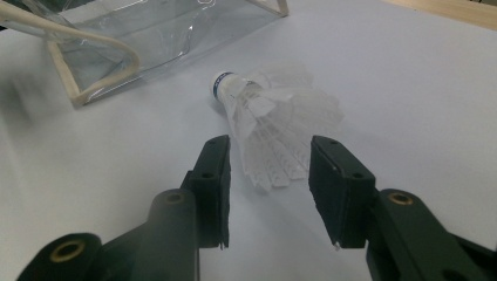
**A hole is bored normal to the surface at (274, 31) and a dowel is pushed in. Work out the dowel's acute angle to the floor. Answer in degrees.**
90

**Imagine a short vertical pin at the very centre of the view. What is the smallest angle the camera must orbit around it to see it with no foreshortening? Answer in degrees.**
50

